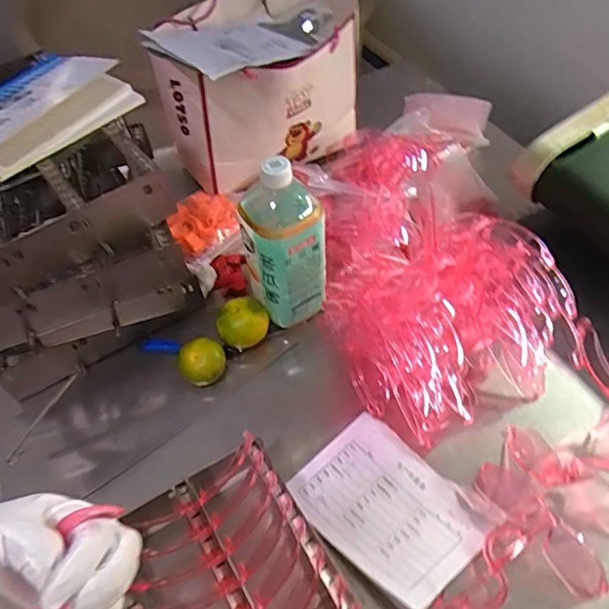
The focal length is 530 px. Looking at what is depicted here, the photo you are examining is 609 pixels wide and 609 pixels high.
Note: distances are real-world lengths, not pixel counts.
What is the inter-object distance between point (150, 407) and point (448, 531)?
43.3 centimetres

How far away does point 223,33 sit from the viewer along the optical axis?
0.77 metres

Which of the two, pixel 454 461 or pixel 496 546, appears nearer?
pixel 496 546

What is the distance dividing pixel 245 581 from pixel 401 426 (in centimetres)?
25.5

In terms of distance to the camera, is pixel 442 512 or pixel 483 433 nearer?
pixel 442 512

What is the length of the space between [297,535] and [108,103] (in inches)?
18.30

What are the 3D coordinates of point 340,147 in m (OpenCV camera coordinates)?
(0.054, -0.237, 0.804)

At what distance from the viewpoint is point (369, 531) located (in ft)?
1.67

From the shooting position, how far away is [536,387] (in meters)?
0.62

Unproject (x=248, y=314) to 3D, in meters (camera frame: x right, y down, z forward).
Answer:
(-0.066, 0.012, 0.625)

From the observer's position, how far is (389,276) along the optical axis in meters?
0.48

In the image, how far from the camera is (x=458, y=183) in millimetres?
763

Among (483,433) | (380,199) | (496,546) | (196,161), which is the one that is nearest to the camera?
(496,546)

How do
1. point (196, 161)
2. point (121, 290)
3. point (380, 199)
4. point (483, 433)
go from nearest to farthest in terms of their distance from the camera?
1. point (121, 290)
2. point (483, 433)
3. point (380, 199)
4. point (196, 161)

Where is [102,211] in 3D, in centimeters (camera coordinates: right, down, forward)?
(-18.8, -8.7, 49.6)

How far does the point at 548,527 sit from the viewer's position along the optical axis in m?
0.48

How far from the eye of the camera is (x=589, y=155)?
2.178 feet

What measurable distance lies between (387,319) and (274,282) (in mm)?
165

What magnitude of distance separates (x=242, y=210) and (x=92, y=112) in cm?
18.1

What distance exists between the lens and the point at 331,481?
0.55 m

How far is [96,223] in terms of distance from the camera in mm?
498

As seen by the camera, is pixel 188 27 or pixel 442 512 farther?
pixel 188 27

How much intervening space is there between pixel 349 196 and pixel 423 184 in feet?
0.35
